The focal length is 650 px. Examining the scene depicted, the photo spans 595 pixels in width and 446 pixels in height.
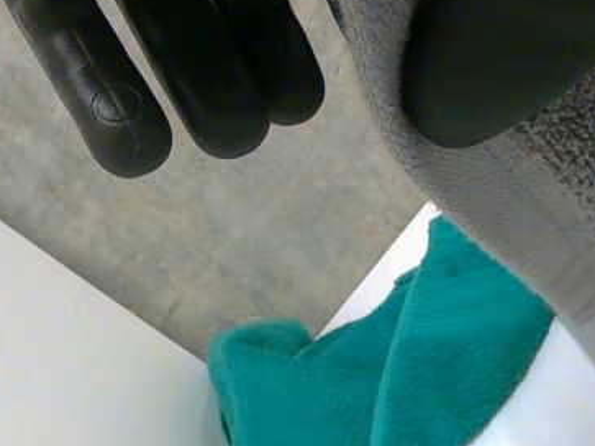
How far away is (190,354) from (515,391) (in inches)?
15.51

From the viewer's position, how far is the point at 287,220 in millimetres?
648

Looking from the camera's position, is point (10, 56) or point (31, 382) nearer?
point (31, 382)

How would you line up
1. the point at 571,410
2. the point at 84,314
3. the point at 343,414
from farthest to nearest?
the point at 84,314
the point at 343,414
the point at 571,410

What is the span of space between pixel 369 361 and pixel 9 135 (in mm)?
417

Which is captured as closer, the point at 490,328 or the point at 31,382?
the point at 490,328

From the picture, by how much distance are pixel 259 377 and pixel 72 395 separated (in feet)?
0.525

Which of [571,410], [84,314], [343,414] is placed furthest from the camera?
[84,314]

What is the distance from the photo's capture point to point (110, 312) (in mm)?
625

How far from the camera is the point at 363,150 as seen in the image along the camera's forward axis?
63.3 cm

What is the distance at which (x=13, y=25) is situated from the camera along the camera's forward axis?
59.0 centimetres

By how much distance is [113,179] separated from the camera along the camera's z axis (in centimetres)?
62.9

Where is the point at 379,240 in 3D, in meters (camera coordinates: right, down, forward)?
(0.083, 0.016, 0.656)

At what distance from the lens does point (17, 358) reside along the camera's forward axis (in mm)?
489

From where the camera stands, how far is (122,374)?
1.829ft

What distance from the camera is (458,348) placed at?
35.5 centimetres

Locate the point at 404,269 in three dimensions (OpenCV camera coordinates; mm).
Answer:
(96, 41, 584)

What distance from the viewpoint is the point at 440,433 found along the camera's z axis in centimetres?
35.1

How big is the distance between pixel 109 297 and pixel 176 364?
99 mm

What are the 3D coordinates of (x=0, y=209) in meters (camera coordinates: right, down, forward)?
(-0.291, -0.014, 0.632)

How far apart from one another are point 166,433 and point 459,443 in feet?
0.889

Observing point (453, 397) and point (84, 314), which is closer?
point (453, 397)

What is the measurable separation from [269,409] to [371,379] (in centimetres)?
6.9
